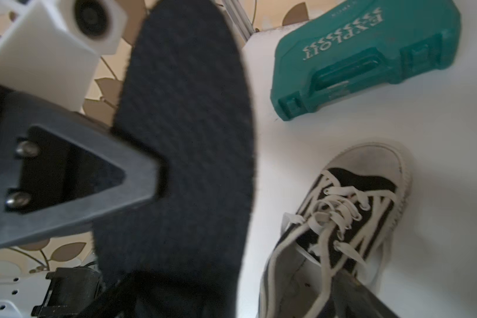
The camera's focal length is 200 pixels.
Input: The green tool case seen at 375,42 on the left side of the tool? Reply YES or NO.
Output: NO
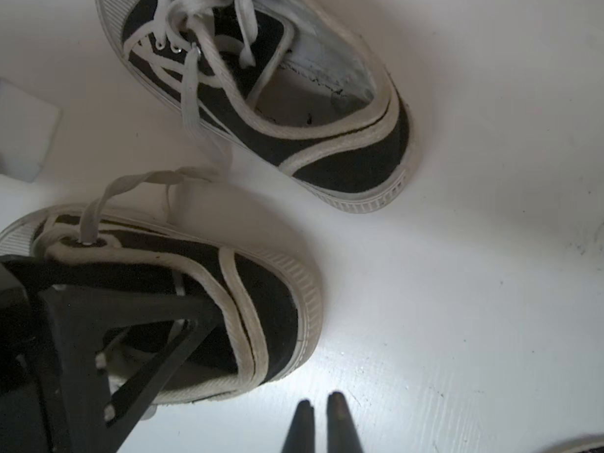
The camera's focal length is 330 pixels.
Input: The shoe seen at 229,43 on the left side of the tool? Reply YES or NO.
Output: YES
